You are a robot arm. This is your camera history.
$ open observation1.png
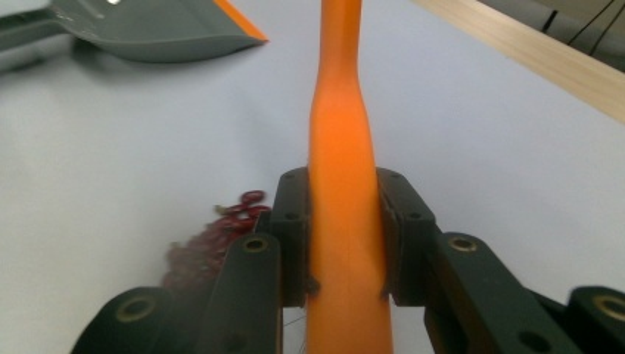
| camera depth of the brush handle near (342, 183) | 8.2 cm |
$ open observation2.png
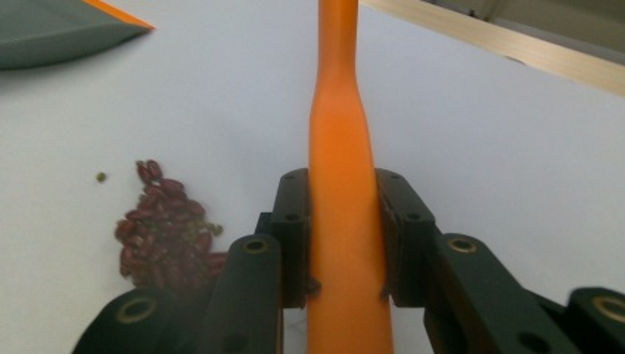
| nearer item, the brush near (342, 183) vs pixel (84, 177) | The brush near (342, 183) |
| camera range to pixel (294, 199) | 8.5 cm |
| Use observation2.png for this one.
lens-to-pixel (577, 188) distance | 20.8 cm |
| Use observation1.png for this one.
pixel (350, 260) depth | 7.8 cm |
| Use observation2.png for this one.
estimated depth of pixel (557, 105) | 25.6 cm |
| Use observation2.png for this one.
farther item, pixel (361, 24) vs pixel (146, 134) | Pixel (361, 24) |
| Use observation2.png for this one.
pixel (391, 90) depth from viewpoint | 25.7 cm |
